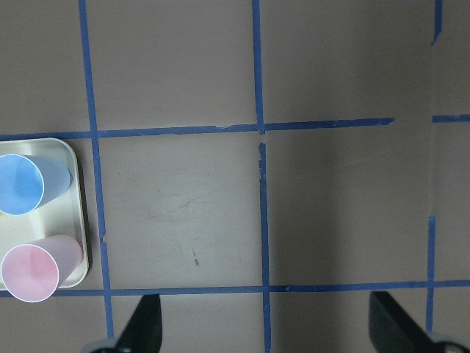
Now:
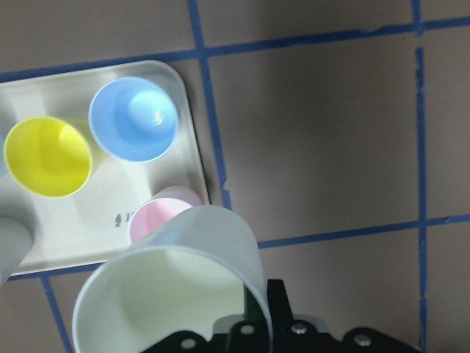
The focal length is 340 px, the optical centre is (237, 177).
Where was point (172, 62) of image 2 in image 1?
[70, 139]
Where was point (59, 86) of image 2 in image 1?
out of view
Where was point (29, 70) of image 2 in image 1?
out of view
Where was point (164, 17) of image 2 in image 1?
[68, 107]
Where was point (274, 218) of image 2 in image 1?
[144, 269]
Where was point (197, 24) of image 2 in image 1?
[91, 114]
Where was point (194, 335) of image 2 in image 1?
on the gripper
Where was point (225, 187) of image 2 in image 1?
[103, 240]
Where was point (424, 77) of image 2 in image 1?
[267, 166]
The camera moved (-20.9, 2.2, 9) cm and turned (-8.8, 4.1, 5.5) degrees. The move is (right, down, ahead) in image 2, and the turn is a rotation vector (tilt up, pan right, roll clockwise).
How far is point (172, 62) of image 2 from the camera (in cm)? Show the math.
Same point in image 1: (70, 139)
Lens distortion: small
Without the rotation = (70, 139) rotated by (8.8, -4.1, -5.5) degrees = (28, 101)
Disparity in x = 28 - 172 = -144 px
Pixels from centre = 28 - 237 = -209 px
Depth = (focal length × move right - pixels from centre × move ahead) / disparity = (340 × (-20.9) - (-209) × 9) / (-144) = (-7106 - (-1881)) / (-144) = -5225 / (-144) = 36.3 cm
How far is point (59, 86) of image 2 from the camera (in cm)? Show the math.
Same point in image 1: out of view, so can't triangulate
Estimated depth ≈ 36.3 cm
